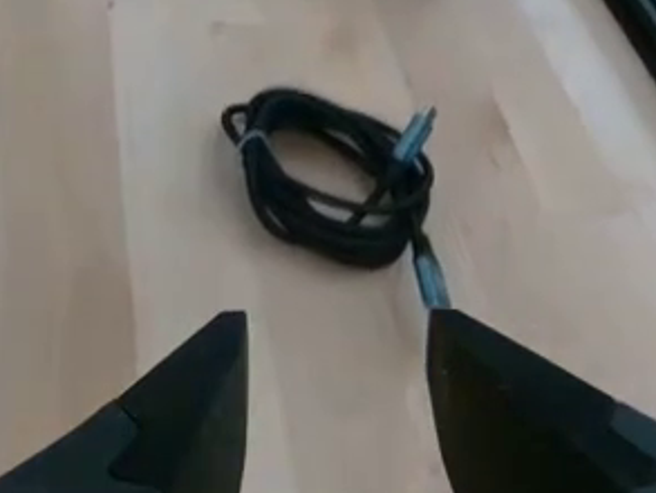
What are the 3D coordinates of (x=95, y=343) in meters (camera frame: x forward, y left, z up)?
(0.230, 0.076, -0.032)

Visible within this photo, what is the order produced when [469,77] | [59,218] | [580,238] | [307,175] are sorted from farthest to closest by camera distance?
[469,77]
[580,238]
[307,175]
[59,218]

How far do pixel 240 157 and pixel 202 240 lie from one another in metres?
0.04

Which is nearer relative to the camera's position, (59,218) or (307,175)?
(59,218)

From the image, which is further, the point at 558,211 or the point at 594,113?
the point at 594,113

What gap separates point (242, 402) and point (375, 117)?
0.824 ft

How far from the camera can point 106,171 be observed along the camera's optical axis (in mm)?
267

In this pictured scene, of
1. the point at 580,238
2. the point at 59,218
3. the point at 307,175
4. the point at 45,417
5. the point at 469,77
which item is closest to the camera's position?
the point at 45,417

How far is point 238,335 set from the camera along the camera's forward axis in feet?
0.31

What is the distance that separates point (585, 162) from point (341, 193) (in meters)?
0.13

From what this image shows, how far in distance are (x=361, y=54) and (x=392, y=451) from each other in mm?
191

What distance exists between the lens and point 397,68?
13.82 inches

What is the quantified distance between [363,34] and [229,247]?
5.88 inches

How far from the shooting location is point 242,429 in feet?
0.31

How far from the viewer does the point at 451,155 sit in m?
0.33

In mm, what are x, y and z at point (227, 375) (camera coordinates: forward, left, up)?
(81, 12, -14)

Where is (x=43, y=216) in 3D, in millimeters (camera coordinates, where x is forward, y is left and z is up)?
(249, 102, 11)

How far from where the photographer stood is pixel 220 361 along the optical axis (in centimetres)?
8.4

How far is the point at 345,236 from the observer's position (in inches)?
10.71

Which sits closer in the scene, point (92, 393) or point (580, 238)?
point (92, 393)

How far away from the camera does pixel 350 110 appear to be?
0.31 metres

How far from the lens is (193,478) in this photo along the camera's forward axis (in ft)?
0.22
